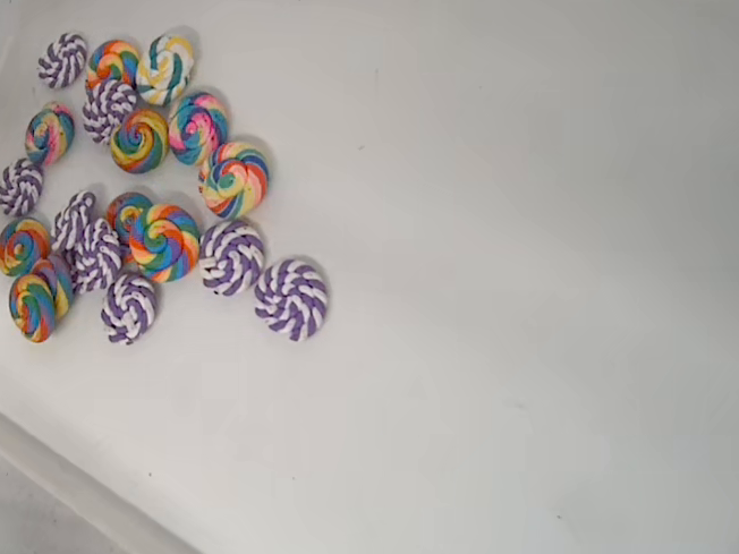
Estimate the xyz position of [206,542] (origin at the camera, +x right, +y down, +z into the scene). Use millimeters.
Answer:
(-57, 87, 266)

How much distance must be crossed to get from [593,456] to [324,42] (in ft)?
0.50

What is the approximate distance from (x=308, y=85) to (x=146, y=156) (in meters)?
0.07

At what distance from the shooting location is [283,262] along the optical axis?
0.27 m

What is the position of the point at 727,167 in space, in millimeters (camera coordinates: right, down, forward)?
(88, -28, 248)

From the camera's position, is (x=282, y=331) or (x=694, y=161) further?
(x=282, y=331)

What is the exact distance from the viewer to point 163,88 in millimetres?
298

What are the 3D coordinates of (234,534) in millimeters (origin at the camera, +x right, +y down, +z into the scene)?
(-47, 82, 264)

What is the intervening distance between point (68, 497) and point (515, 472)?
0.16 meters

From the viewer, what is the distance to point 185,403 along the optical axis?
0.909ft

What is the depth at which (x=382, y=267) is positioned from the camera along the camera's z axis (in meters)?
0.27

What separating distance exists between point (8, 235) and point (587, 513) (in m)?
0.23

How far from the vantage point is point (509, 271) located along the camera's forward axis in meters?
0.26

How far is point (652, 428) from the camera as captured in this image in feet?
0.79

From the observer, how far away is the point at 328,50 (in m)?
0.29

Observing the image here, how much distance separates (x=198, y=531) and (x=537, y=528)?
0.11 meters

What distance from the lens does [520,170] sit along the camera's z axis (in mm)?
261

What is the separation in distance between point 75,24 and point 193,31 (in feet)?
0.22

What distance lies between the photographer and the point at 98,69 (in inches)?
12.25
